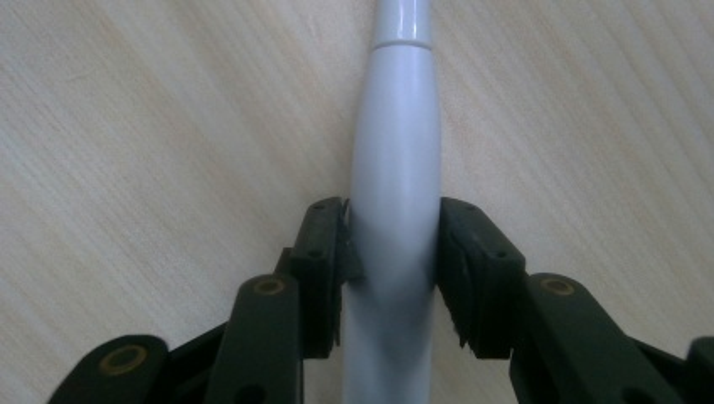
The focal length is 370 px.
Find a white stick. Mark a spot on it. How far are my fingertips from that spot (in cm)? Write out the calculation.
Where the fingertips would meet: pixel (385, 223), depth ≈ 11.2 cm
White stick: pixel (398, 154), depth ≈ 8.3 cm
Forward = object depth − fingertip depth = 8.3 − 11.2 = -2.9 cm
Right of the fingertips ≈ 0.1 cm
Down from the fingertips ≈ -1.7 cm
Straight-line distance = √(forward² + right² + down²) = √((-2.9)² + 0.1² + (-1.7)²) = 3.4 cm
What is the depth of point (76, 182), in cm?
11.4
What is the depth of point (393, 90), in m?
0.083
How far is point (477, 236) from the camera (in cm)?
7.8
